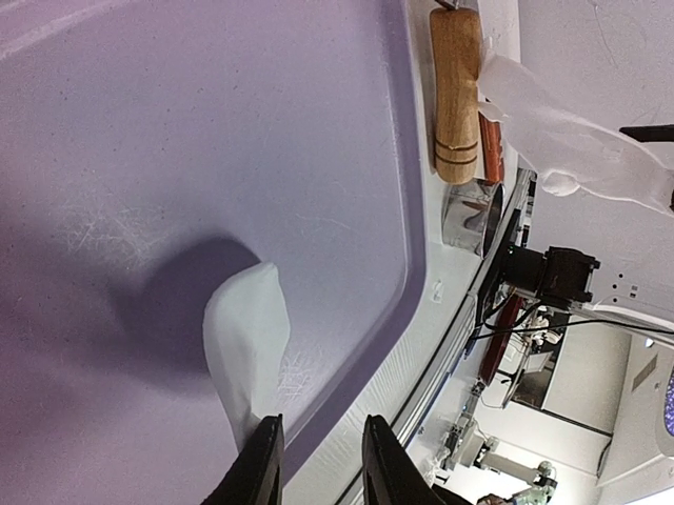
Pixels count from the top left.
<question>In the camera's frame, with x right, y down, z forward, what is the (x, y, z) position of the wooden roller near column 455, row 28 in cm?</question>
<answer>6.8, -11.6, 15.9</answer>
